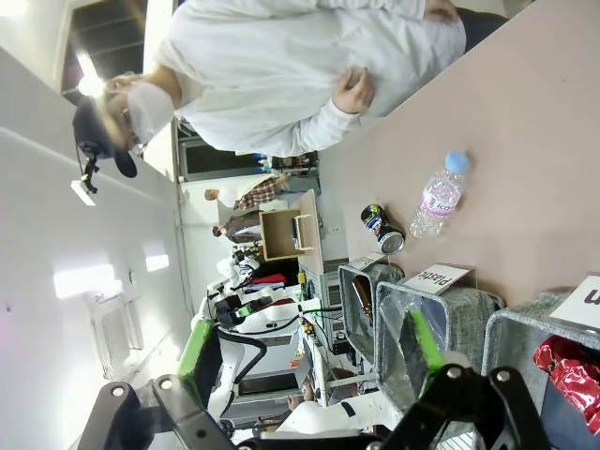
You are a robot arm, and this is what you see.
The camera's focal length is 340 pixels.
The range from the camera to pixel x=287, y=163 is 4.3 m.
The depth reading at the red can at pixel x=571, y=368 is 0.2 m.
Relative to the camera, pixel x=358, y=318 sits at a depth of 1.0 m.
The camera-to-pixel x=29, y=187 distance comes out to 1.7 m.
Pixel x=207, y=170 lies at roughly 5.0 m from the camera.
